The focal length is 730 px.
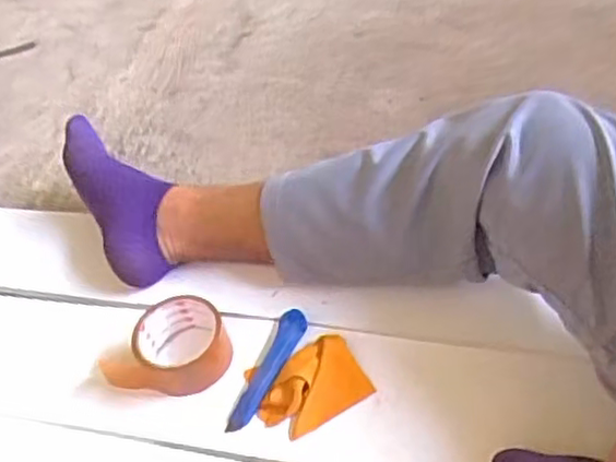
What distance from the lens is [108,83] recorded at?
1166 millimetres

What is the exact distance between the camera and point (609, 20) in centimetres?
105.9

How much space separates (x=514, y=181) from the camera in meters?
0.607

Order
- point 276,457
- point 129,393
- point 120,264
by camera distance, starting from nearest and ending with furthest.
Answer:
point 276,457 < point 129,393 < point 120,264

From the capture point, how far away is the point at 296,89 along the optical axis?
42.98 inches

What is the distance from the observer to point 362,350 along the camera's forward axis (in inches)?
28.23

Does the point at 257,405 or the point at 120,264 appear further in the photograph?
the point at 120,264

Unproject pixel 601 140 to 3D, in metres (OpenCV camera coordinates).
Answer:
(0.243, -0.075, 0.590)

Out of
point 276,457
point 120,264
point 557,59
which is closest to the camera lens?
point 276,457

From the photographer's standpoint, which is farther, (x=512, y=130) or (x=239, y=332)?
(x=239, y=332)

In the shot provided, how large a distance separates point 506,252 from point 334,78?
54.8 cm

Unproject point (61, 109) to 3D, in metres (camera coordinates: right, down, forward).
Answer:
(-0.349, -0.172, 1.080)

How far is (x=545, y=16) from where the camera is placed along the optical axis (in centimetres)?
112.1

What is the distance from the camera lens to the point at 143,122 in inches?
42.16

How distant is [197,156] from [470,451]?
1.787ft

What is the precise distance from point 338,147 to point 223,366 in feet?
1.256

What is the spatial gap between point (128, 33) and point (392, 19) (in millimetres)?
445

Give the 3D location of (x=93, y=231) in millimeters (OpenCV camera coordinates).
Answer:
(-241, 1, 846)

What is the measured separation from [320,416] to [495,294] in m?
0.212

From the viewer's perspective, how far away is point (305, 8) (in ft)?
4.136

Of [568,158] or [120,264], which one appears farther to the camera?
[120,264]

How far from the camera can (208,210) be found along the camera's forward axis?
0.819m

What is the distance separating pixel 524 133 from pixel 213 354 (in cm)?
36.9
